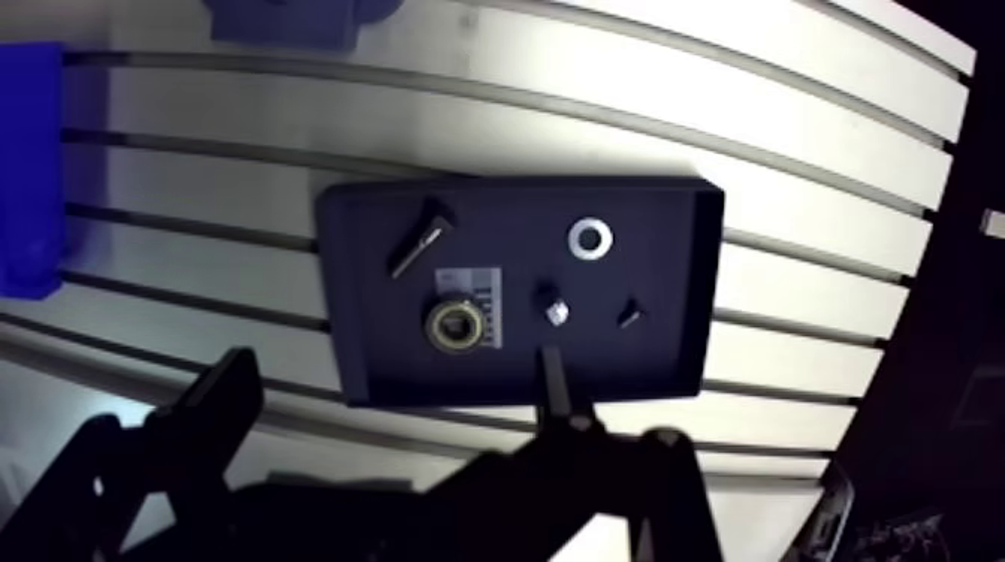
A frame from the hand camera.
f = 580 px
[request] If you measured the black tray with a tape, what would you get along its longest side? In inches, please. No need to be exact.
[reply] 8 inches.
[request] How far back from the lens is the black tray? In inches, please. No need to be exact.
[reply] 13 inches.
